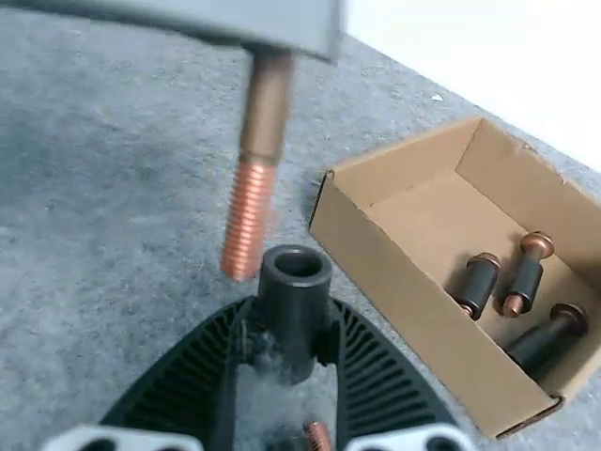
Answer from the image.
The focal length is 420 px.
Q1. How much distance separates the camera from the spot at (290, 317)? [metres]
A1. 0.108

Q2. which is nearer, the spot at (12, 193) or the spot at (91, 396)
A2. spot at (91, 396)

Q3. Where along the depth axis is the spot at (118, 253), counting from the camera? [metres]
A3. 0.222

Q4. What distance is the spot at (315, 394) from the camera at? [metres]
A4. 0.197

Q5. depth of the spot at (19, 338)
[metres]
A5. 0.182

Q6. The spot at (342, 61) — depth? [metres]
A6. 0.436

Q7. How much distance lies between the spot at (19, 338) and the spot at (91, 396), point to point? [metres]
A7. 0.042

